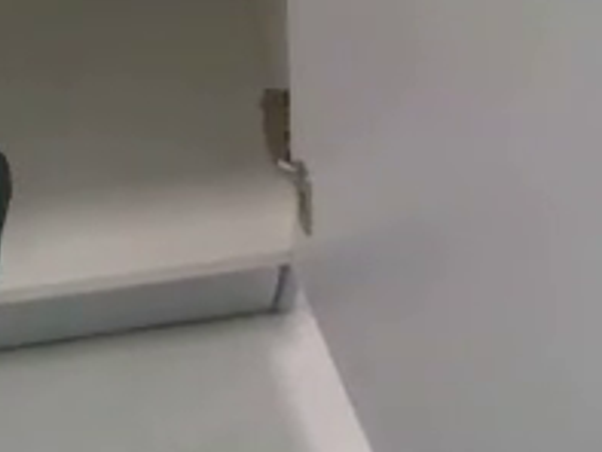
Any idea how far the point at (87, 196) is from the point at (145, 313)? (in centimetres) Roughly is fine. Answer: About 11 centimetres
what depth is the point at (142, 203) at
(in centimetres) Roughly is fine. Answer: About 70 centimetres
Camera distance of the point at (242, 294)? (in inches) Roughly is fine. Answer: About 30 inches
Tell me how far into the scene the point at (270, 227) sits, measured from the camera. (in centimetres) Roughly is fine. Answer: About 69 centimetres
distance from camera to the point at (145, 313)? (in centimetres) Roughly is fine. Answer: About 76 centimetres
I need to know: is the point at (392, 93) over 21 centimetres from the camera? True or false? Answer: True
